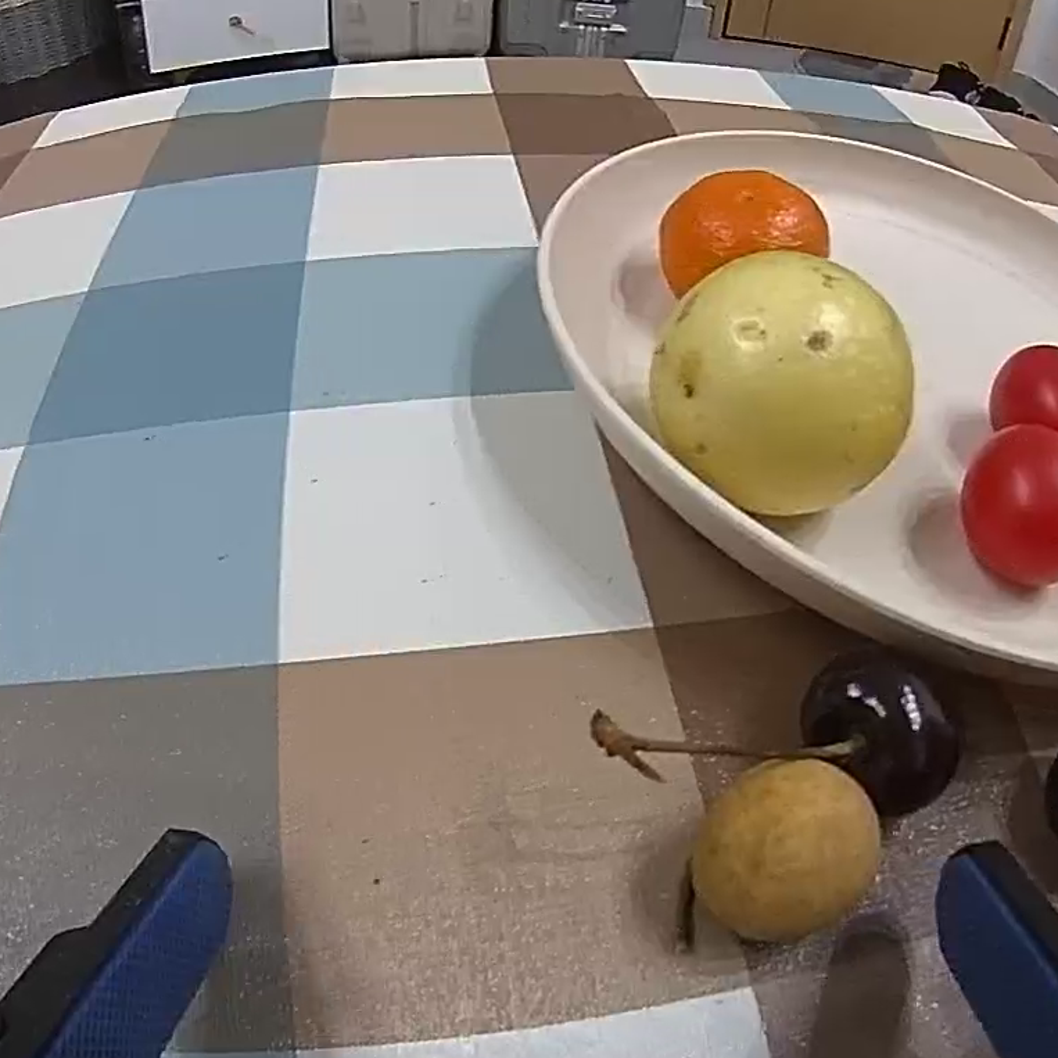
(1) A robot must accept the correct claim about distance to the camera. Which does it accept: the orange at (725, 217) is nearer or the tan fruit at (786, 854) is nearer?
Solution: the tan fruit is nearer
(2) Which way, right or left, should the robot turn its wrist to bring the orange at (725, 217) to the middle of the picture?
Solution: right
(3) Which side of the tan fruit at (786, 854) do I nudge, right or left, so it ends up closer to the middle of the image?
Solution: right
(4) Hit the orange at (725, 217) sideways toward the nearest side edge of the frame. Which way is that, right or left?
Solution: right
